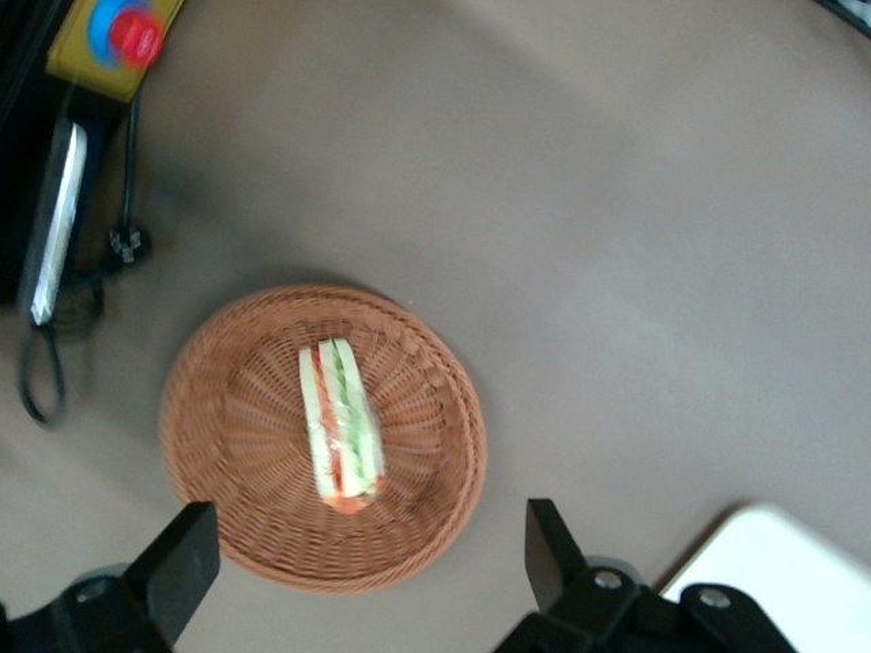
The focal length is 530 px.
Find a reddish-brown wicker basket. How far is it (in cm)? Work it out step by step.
Position in the image: (234, 436)
Edges: (223, 308), (426, 564)
Size in pixels = √((426 − 223)² + (564 − 308)²) = 327 px
True size ≈ 29.3 cm
Distance from the camera = focal length × true size / size in pixels = 530 × 29.3 / 327 = 47.5 cm
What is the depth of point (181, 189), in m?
0.48
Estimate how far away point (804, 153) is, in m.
0.46
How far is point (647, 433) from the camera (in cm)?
51.2
